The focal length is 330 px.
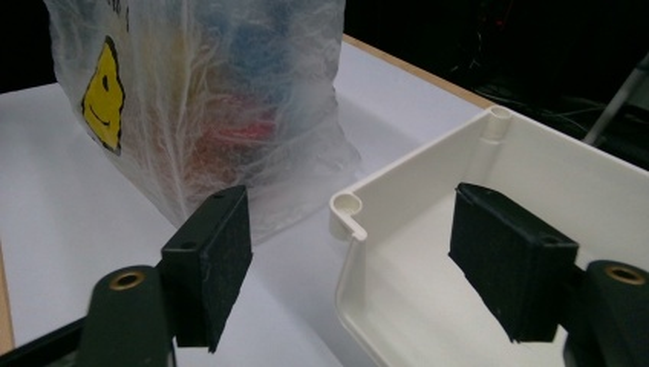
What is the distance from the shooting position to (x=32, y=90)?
1.392 ft

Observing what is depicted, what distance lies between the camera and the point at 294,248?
0.881 ft

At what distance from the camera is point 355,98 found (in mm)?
447

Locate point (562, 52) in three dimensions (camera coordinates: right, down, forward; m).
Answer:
(1.116, -0.614, 1.545)

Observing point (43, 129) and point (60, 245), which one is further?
point (43, 129)

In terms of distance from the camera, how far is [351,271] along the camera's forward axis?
19.1 cm

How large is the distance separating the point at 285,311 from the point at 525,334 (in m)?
0.182

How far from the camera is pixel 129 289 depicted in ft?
0.200

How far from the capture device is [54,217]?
0.929ft

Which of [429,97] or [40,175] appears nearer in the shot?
[40,175]

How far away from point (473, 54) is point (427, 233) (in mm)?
1833

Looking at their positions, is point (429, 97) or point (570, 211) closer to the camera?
point (570, 211)

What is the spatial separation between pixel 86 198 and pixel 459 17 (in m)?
1.641

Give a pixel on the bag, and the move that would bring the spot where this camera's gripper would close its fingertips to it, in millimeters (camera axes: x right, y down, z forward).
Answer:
(222, 98), offset (-63, -52, 67)

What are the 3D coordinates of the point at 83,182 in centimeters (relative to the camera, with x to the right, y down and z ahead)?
(-22.8, -0.1, 31.2)

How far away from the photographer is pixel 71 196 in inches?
11.81

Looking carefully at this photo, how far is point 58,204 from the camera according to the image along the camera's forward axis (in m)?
0.294

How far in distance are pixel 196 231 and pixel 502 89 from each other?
2201 mm
